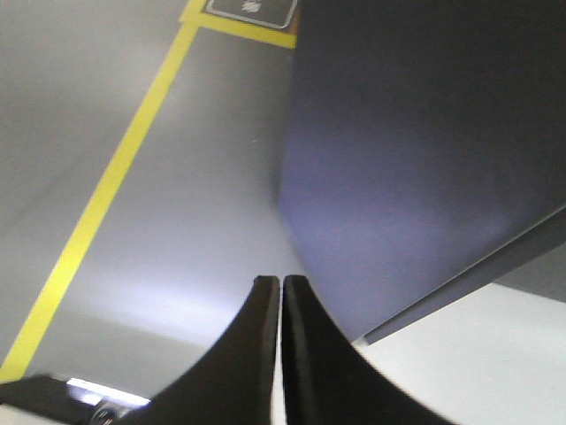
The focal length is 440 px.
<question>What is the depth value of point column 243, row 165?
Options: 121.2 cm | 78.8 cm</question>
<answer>121.2 cm</answer>
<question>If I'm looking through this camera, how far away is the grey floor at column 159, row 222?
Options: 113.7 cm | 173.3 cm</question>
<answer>113.7 cm</answer>
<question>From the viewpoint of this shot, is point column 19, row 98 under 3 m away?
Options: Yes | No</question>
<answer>Yes</answer>
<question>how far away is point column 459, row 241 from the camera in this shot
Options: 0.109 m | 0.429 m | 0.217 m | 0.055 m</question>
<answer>0.429 m</answer>
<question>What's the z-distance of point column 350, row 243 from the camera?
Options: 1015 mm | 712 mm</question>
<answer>712 mm</answer>
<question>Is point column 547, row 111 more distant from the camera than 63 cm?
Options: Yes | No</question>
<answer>No</answer>
